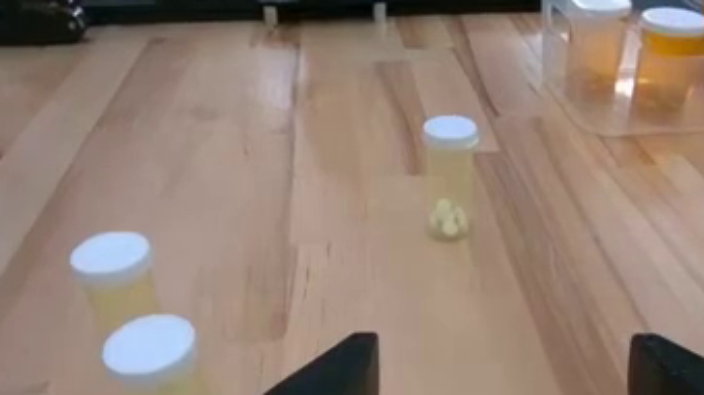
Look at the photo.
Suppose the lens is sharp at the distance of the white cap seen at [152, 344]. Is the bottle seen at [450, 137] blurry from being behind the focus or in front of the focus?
Behind the focus.
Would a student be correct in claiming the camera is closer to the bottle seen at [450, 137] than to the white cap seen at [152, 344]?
No.
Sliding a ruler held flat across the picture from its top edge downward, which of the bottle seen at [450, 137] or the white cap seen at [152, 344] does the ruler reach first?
The bottle.
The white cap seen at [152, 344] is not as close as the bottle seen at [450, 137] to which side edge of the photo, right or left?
Right.
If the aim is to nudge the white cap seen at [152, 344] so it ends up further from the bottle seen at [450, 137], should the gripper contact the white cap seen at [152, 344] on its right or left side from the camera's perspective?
Right.
